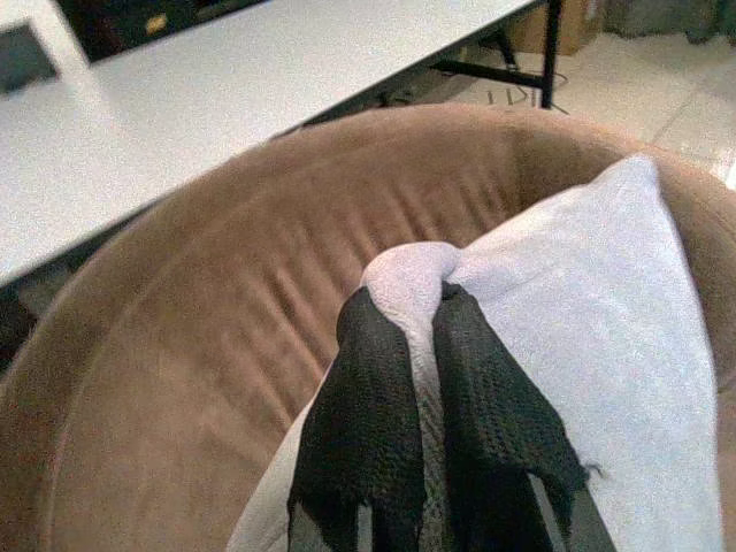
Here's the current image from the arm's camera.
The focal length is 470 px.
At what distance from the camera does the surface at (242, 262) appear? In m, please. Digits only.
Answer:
0.491
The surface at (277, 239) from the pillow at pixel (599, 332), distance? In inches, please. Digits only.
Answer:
16.8
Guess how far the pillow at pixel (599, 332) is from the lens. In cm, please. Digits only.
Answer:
11.9
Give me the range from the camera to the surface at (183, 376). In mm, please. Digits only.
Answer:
442
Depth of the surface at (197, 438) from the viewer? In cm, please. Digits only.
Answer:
43.2
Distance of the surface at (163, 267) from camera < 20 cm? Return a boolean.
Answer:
False
